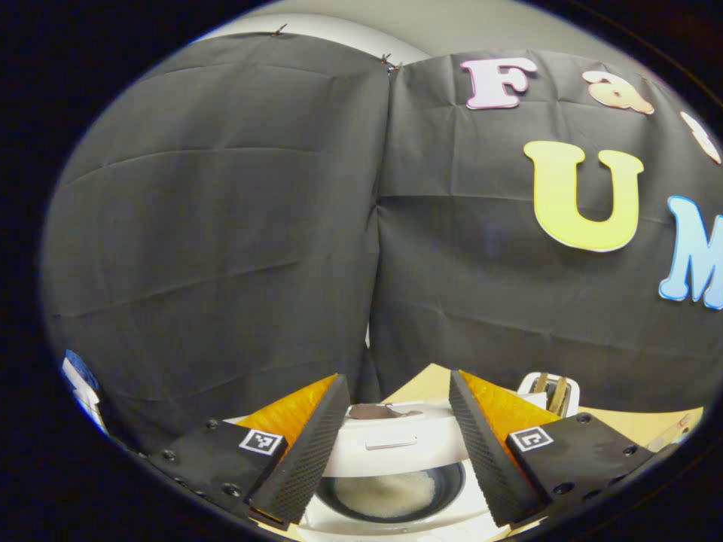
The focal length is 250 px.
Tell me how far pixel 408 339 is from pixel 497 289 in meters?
0.386

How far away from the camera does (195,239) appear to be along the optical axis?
554 millimetres

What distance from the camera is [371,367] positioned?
0.978 meters

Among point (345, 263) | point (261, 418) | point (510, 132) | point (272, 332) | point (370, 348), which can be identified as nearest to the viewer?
point (261, 418)

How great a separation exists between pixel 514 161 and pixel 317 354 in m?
0.959

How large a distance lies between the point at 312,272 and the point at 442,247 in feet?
1.377

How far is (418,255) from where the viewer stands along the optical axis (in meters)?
0.765

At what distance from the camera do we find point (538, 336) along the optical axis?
1.693ft

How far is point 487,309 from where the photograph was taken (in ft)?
2.049

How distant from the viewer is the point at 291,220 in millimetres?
700

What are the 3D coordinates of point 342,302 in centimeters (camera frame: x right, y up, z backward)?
(-6.8, -12.3, -82.9)

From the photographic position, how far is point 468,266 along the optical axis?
2.141 feet

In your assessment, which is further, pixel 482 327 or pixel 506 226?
pixel 482 327

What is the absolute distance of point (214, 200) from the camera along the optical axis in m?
0.564

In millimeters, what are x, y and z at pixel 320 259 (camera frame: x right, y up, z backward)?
(-133, 43, -767)

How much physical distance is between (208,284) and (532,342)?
954mm

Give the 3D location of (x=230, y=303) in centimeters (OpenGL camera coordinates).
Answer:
(-40.0, -10.7, -64.2)

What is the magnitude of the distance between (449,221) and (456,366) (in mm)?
546

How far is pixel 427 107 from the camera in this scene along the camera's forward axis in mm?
662

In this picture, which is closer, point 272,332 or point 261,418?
point 261,418

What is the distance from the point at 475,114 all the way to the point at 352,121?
0.428m

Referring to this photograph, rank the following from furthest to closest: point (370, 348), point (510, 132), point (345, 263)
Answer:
point (370, 348) → point (345, 263) → point (510, 132)
